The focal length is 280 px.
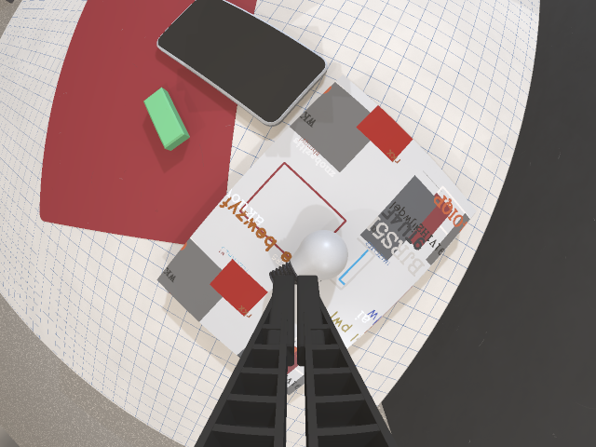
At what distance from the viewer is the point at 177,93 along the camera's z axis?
0.712 feet

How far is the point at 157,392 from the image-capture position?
243 millimetres

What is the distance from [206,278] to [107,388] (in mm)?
233

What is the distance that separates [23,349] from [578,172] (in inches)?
116.56

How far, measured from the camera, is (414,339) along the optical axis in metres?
0.23

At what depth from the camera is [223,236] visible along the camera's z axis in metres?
0.20

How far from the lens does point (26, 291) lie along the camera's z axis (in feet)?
0.80

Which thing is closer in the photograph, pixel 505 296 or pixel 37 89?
pixel 37 89

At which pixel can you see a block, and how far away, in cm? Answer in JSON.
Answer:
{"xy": [166, 119], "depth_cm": 20.5}

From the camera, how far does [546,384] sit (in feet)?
0.69

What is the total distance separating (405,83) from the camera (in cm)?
20.8

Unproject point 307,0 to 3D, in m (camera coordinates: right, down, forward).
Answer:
(0.009, -0.209, 0.205)

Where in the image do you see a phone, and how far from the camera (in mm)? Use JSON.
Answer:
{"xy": [243, 58], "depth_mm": 204}

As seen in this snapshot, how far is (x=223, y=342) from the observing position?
8.26 inches

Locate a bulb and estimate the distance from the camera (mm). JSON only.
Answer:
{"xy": [317, 257], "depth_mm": 168}

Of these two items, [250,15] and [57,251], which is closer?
[250,15]

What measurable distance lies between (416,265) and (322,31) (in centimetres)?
21.3

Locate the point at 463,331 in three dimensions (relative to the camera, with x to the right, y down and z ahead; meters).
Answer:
(0.310, 0.204, 0.437)

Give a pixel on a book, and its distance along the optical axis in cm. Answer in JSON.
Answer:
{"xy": [311, 190], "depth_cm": 19.7}

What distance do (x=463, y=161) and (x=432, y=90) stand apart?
0.07 meters

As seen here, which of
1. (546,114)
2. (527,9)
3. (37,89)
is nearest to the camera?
(527,9)
